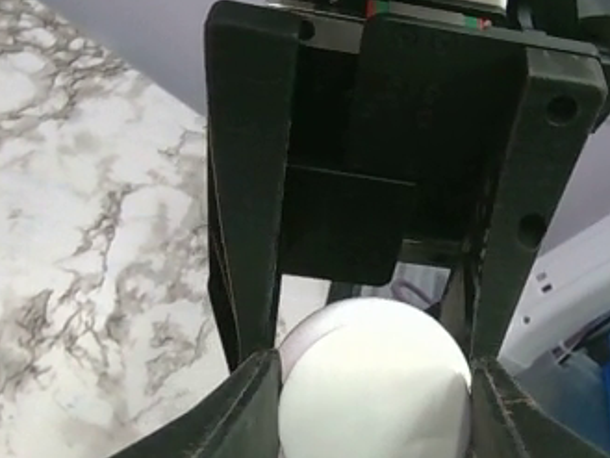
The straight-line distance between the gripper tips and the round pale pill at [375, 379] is 0.5 centimeters.
